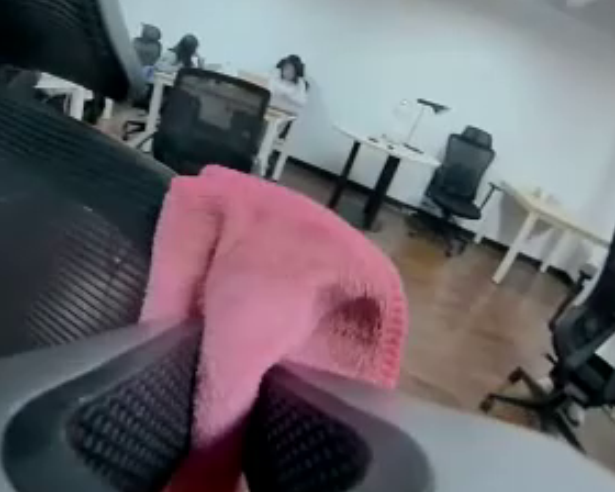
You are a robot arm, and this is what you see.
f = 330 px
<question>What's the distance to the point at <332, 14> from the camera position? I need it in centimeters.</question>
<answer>296.8</answer>
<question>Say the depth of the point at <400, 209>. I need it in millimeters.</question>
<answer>3723</answer>
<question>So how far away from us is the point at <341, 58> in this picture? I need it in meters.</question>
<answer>3.139</answer>
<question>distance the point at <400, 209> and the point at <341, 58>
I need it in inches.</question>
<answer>68.9</answer>
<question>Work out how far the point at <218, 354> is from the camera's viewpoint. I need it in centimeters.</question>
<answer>9.9</answer>
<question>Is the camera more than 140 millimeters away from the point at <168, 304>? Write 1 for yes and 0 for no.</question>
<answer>0</answer>
